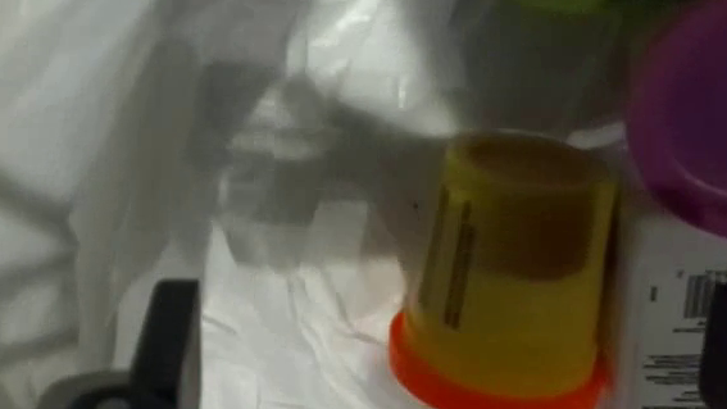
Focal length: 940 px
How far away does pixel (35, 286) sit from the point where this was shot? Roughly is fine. Around 5 inches.
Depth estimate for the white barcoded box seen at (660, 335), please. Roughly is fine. Around 9 inches.
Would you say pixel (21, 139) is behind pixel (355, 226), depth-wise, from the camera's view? Nope.
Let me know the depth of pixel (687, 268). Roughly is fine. Around 8 inches.
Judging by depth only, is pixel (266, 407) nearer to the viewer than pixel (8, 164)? Nope.
